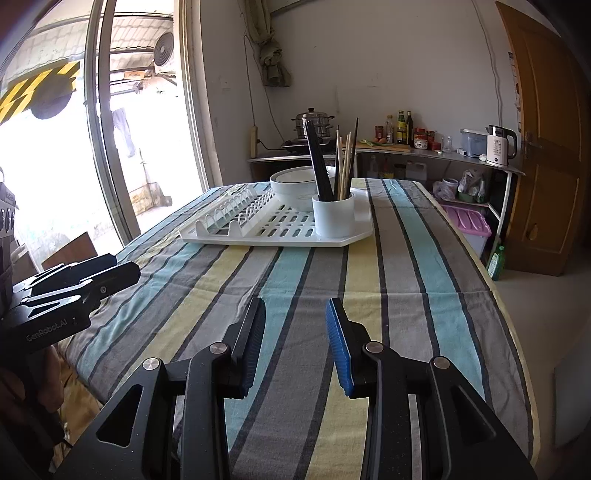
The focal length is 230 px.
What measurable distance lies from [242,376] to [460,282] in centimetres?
25.9

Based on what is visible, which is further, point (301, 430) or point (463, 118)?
point (463, 118)

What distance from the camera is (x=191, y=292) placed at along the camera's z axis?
0.868 ft

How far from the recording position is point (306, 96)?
4.422 feet

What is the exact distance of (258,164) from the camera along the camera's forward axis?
1.416 metres

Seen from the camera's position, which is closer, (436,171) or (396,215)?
(396,215)

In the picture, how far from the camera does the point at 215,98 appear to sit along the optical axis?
100.0 centimetres

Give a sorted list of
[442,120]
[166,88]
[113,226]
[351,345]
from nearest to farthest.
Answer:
[351,345]
[113,226]
[442,120]
[166,88]

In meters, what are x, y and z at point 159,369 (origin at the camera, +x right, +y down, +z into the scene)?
(-0.047, 0.043, 0.062)

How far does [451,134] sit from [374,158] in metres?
0.586

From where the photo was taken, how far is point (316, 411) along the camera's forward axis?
0.432 feet

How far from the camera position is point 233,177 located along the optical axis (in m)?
1.311

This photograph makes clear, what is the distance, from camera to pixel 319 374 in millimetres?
160

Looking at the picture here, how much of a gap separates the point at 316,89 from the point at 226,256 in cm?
149.9

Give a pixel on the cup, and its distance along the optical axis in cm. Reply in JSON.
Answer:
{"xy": [332, 216], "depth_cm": 30.0}

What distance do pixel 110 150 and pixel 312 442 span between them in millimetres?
1127

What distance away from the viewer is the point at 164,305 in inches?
9.70

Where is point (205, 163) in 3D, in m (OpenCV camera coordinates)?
(-0.510, -0.490, 1.185)
